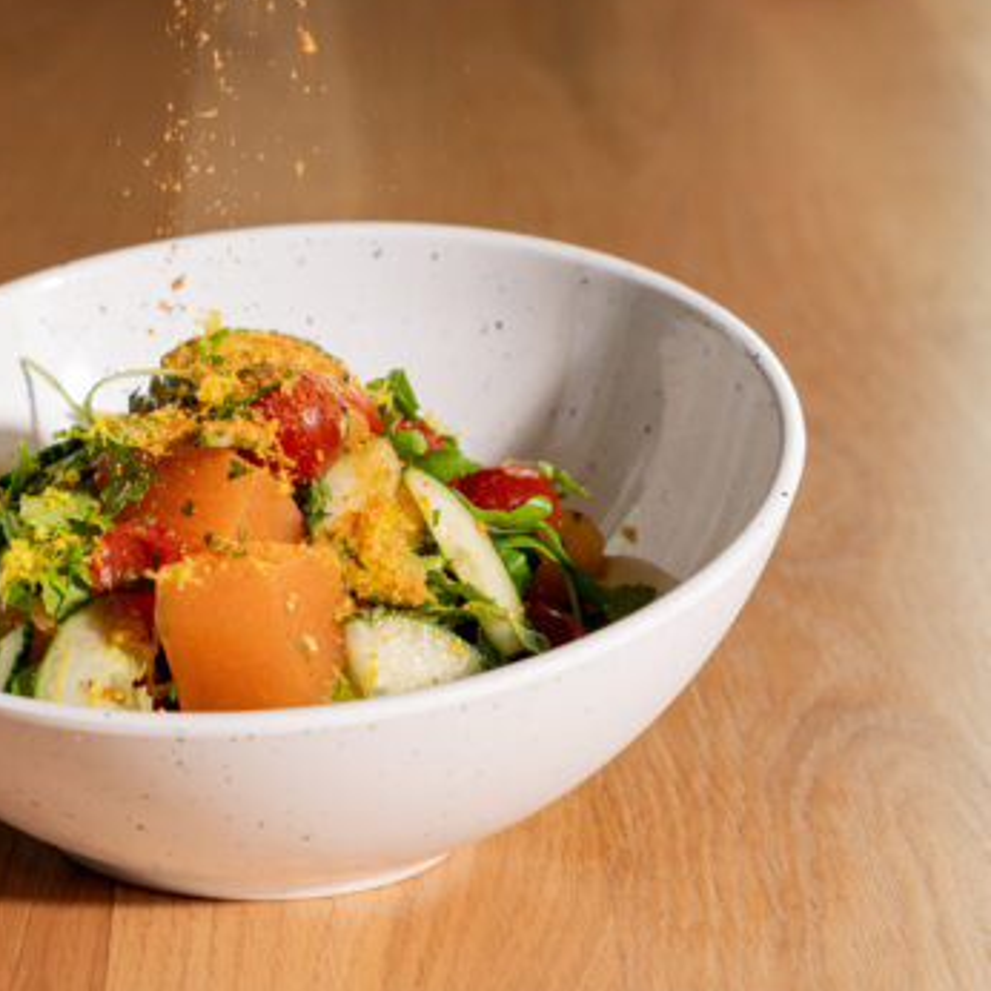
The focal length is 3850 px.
Operator: Measure the straight-line distance from the cucumber slice at (471, 557) to the bowl foot at (262, 889). [inches]
Robot: 3.3
Operator: Give me the depth of the cucumber slice at (471, 557). [inches]
Robot: 32.3
Operator: How much is the width of the orange melon chunk at (253, 625) in inches?
Robot: 1.5
Operator: How long is the cucumber slice at (471, 557) physically in inches?
Robot: 1.8
